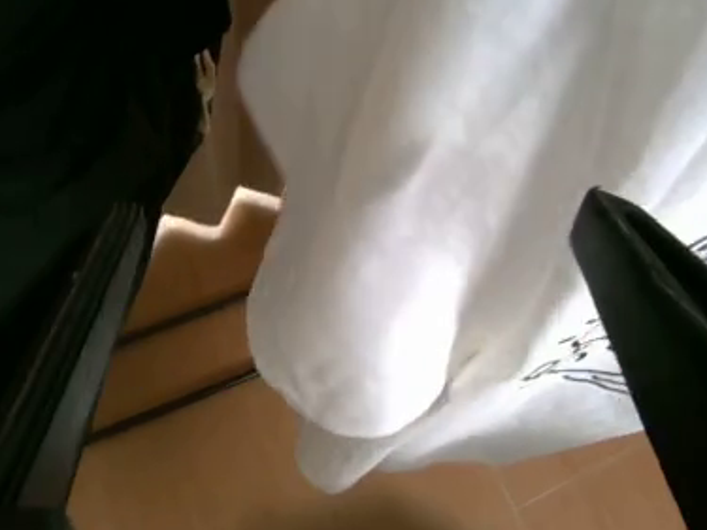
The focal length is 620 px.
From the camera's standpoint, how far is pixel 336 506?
116.3 centimetres

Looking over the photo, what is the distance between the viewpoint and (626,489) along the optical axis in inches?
50.38

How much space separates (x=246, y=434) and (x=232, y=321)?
23.5 cm

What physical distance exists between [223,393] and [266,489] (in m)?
0.20

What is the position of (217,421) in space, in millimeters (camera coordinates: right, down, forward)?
(-270, 308, 1198)

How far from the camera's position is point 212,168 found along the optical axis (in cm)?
120.7

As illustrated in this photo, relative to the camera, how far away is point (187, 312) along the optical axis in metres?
1.27

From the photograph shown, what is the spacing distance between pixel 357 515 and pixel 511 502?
310 millimetres

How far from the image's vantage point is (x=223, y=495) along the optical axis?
1.15 metres

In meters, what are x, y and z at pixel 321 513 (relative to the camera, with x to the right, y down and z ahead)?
(-0.063, 0.468, 1.159)

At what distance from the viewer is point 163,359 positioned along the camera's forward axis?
4.037ft

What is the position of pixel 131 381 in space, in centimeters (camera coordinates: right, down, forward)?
(-44.7, 23.4, 120.0)

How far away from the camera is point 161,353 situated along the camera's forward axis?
1234 mm

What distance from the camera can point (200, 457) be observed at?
116.5 centimetres

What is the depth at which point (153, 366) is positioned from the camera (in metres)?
1.22
